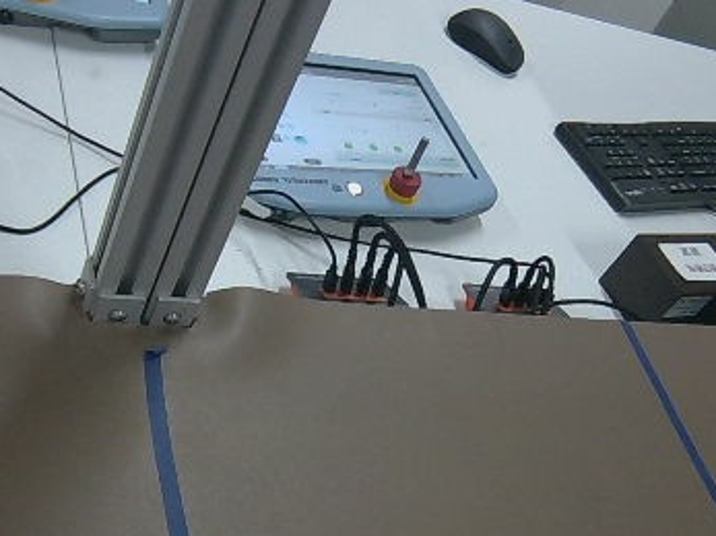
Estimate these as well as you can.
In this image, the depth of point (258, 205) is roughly 32.4 inches.
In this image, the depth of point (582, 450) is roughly 25.6 inches.
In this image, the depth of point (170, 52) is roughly 17.4 inches.
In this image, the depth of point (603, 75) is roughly 52.7 inches.
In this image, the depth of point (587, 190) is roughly 43.6 inches.
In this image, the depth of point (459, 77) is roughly 45.9 inches.
